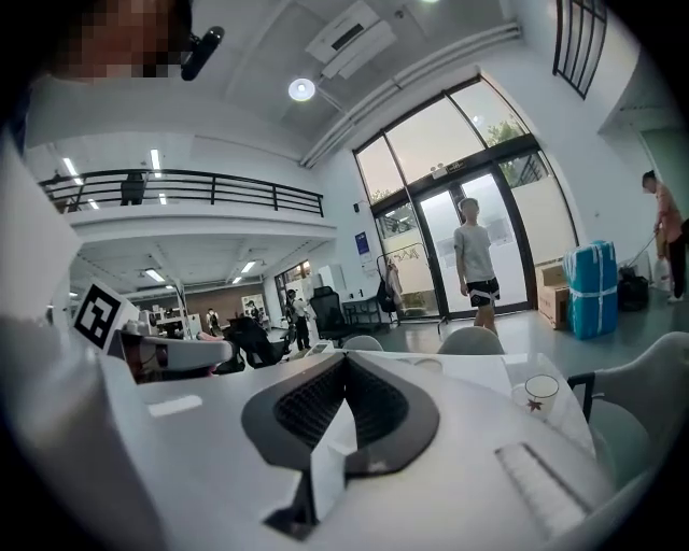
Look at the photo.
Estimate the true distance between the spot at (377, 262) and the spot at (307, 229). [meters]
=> 1.66 m
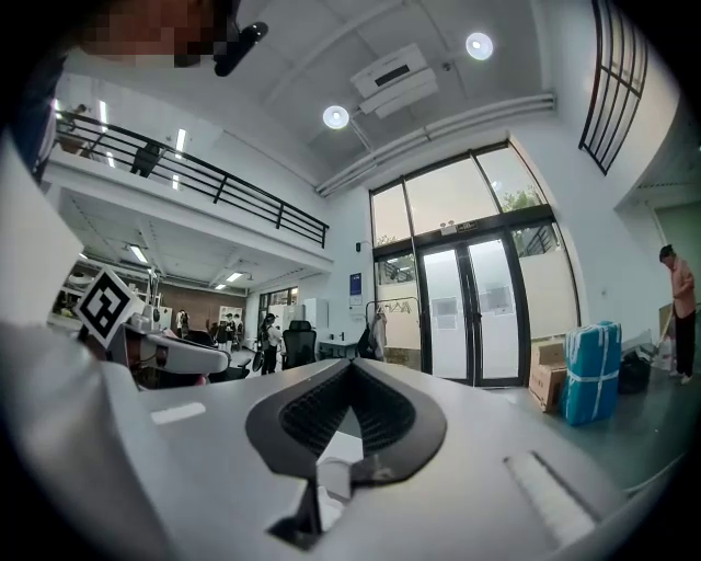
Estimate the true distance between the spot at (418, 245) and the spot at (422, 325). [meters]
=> 1.43 m
